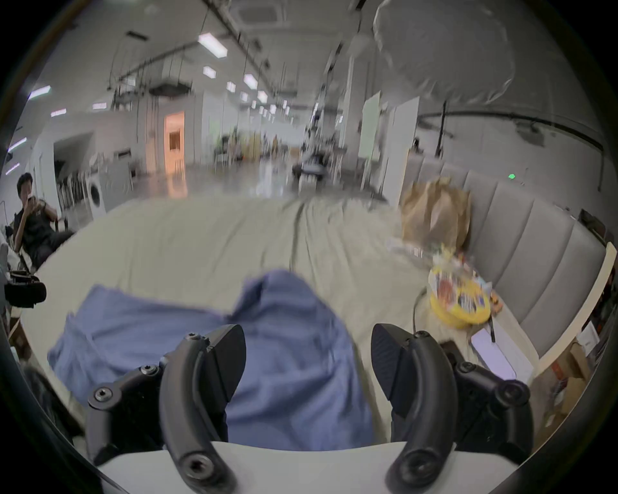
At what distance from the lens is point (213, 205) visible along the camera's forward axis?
2.690ft

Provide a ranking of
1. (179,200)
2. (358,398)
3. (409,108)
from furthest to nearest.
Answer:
(409,108), (179,200), (358,398)

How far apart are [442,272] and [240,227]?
65.1 cm

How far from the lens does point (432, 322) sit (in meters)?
0.33

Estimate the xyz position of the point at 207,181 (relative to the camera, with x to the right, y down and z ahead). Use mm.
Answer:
(-2493, -1624, 3867)

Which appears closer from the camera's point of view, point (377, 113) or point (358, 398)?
point (358, 398)

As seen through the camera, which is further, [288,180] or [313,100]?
[313,100]

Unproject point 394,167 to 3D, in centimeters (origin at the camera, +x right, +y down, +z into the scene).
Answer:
(142.4, -133.8, 265.4)

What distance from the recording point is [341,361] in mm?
254

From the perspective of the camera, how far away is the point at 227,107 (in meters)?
5.16

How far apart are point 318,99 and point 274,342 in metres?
7.71

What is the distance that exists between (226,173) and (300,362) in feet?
17.94

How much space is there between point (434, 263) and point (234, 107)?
25.998 ft

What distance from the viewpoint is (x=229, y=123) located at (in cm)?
548.1

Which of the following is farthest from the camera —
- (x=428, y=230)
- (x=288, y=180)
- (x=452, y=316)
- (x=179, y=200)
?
(x=288, y=180)

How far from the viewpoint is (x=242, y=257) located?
47.4 cm

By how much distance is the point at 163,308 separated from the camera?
0.29 metres

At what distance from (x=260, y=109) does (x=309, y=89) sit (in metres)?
2.02

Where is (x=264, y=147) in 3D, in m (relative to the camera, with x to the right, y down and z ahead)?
(-1.684, -3.736, 6.092)

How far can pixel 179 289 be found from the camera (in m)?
0.34

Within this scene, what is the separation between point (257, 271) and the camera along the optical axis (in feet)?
1.42

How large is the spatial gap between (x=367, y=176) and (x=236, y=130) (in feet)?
17.17

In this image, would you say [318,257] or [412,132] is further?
[412,132]
